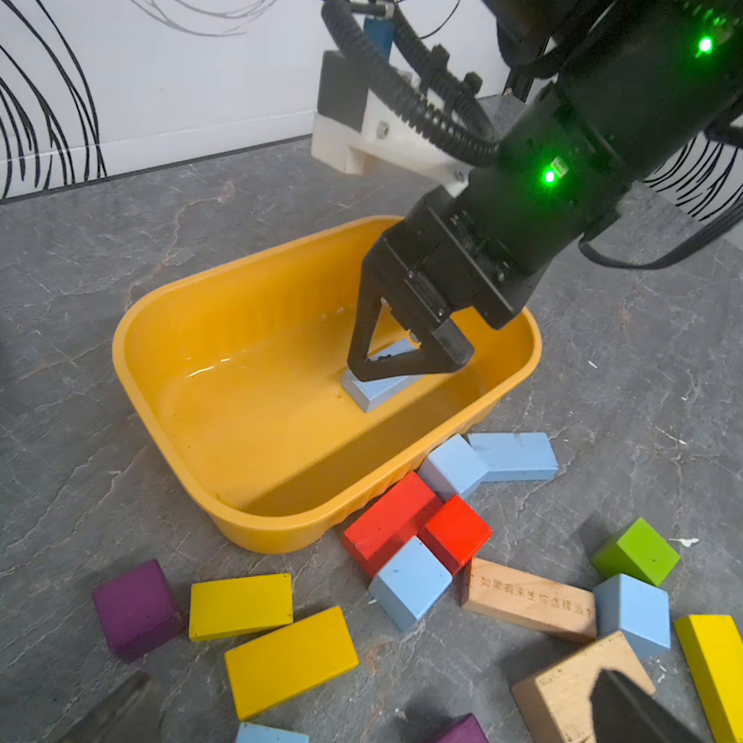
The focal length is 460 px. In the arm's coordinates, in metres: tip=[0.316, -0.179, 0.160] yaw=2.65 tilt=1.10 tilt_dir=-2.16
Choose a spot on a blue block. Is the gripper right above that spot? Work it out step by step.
Blue block: at (412, 579)
Going straight down, the gripper lands at: (313, 734)
Offset right in the image ≈ 0.044 m
Offset up in the image ≈ 0.062 m
Image right, in the arm's axes = (cos(yaw), sin(yaw)) = (cos(2.65), sin(2.65)) = (-0.882, 0.472)
Image up, in the arm's axes = (-sin(yaw), cos(yaw)) = (-0.472, -0.882)
Move = offset right × image right + offset up × image up = 0.044 × (-0.882, 0.472) + 0.062 × (-0.472, -0.882) = (-0.068, -0.034) m
Target = tip + move = (0.316, -0.179) + (-0.068, -0.034) = (0.248, -0.213) m
Length of the move = √((-0.068)² + (-0.034)²) = 0.076 m
Lined up (within 0.02 m)? 0.076 ≥ 0.02, so no
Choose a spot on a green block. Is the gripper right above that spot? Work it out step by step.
Green block: at (638, 553)
Going straight down, the gripper lands at: (313, 734)
Offset right in the image ≈ 0.183 m
Offset up in the image ≈ 0.084 m
Image right, in the arm's axes = (cos(yaw), sin(yaw)) = (cos(2.65), sin(2.65)) = (-0.882, 0.472)
Image up, in the arm's axes = (-sin(yaw), cos(yaw)) = (-0.472, -0.882)
Move = offset right × image right + offset up × image up = 0.183 × (-0.882, 0.472) + 0.084 × (-0.472, -0.882) = (-0.201, 0.012) m
Target = tip + move = (0.316, -0.179) + (-0.201, 0.012) = (0.115, -0.167) m
Length of the move = √((-0.201)² + 0.012²) = 0.201 m
Lined up (within 0.02 m)? 0.201 ≥ 0.02, so no
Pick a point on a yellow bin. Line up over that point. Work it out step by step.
Yellow bin: at (229, 349)
Going straight down, the gripper lands at: (313, 734)
Offset right in the image ≈ -0.076 m
Offset up in the image ≈ 0.211 m
Image right, in the arm's axes = (cos(yaw), sin(yaw)) = (cos(2.65), sin(2.65)) = (-0.882, 0.472)
Image up, in the arm's axes = (-sin(yaw), cos(yaw)) = (-0.472, -0.882)
Move = offset right × image right + offset up × image up = -0.076 × (-0.882, 0.472) + 0.211 × (-0.472, -0.882) = (-0.033, -0.222) m
Target = tip + move = (0.316, -0.179) + (-0.033, -0.222) = (0.283, -0.401) m
Length of the move = √((-0.033)² + (-0.222)²) = 0.224 m
Lined up before moving (within 0.02 m)? 0.224 ≥ 0.02, so no
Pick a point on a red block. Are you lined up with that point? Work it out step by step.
Red block: at (408, 504)
Going straight down, the gripper lands at: (313, 734)
Offset right in the image ≈ 0.048 m
Offset up in the image ≈ 0.108 m
Image right, in the arm's axes = (cos(yaw), sin(yaw)) = (cos(2.65), sin(2.65)) = (-0.882, 0.472)
Image up, in the arm's axes = (-sin(yaw), cos(yaw)) = (-0.472, -0.882)
Move = offset right × image right + offset up × image up = 0.048 × (-0.882, 0.472) + 0.108 × (-0.472, -0.882) = (-0.093, -0.073) m
Target = tip + move = (0.316, -0.179) + (-0.093, -0.073) = (0.223, -0.252) m
Length of the move = √((-0.093)² + (-0.073)²) = 0.118 m
Lined up (within 0.02 m)? 0.118 ≥ 0.02, so no
